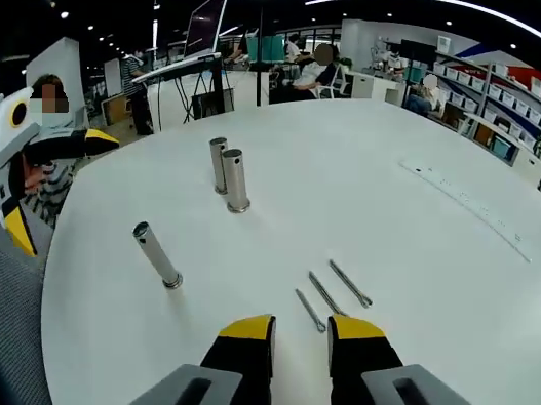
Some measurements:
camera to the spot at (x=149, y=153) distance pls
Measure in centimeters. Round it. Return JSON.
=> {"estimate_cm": 38}
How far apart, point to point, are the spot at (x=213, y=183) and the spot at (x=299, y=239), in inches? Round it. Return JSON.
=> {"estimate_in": 6}
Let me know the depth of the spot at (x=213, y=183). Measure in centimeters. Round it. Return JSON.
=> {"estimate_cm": 28}
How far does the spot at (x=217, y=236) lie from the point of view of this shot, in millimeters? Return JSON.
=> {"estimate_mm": 203}
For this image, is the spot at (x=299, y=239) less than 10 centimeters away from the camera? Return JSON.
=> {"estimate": false}
